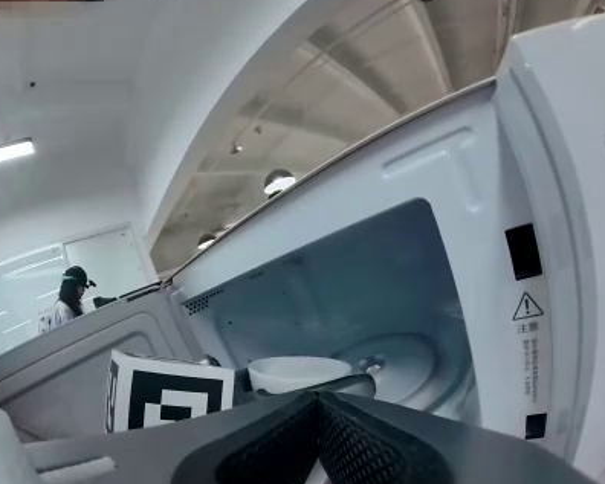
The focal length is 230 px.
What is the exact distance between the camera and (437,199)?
0.333 ft

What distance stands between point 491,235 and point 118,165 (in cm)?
471.8

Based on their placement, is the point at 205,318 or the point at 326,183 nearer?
the point at 326,183

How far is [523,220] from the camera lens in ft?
0.256

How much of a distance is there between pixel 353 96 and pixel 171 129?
12.883ft

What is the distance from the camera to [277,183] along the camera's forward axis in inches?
150.38

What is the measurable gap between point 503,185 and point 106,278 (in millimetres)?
4143

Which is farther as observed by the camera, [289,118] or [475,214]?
[289,118]

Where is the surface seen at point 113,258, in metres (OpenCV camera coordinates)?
(-2.865, 0.170, 3.021)

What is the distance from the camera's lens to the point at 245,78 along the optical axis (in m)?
1.505

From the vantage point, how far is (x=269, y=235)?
0.169m

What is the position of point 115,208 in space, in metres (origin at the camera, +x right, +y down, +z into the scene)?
(-2.963, -0.611, 3.198)

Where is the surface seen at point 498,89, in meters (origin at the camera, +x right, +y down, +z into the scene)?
(0.076, -0.064, 0.067)

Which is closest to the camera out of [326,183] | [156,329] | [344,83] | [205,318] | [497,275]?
[497,275]

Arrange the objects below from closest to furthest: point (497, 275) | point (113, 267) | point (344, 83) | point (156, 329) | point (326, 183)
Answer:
point (497, 275) → point (326, 183) → point (156, 329) → point (113, 267) → point (344, 83)

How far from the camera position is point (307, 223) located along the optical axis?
0.484 ft

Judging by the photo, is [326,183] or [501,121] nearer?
[501,121]

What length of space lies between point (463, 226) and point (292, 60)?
156.91 inches

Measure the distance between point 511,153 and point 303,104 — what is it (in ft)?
16.927

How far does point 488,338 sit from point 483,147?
9.8 centimetres

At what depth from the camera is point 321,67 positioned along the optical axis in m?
3.503

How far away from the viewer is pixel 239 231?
0.186 m

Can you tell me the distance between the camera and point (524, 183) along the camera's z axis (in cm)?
7.4
